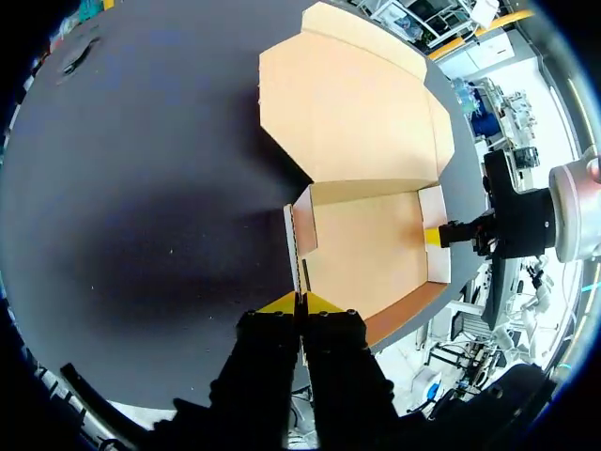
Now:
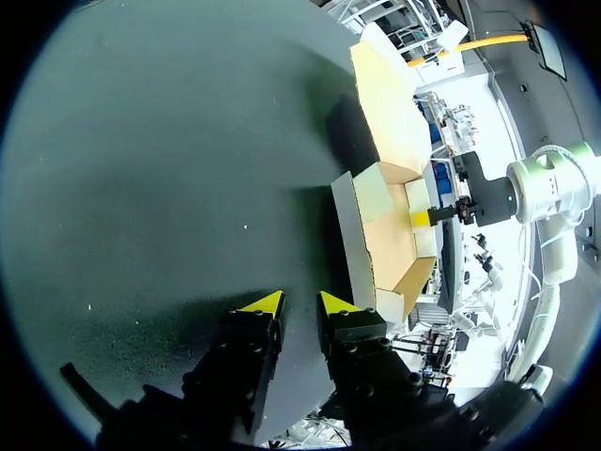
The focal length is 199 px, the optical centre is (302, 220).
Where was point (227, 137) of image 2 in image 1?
[161, 182]
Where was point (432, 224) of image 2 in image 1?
[443, 245]
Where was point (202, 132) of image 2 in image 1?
[144, 181]
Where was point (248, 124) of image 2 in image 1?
[178, 165]
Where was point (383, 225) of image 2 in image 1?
[359, 248]
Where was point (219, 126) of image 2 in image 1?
[155, 174]
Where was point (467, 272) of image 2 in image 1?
[521, 281]
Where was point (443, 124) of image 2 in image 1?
[502, 114]
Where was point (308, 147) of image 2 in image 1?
[241, 173]
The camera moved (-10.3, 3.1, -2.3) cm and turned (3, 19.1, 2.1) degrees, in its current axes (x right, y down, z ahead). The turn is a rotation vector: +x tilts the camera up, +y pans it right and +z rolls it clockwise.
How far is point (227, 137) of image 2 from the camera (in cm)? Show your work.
Same point in image 1: (161, 182)
Lens distortion: too large to triangulate
Estimated depth: about 10.8 cm
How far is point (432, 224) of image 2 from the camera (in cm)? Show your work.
Same point in image 1: (443, 245)
Lens distortion: too large to triangulate
Estimated depth: about 26.4 cm
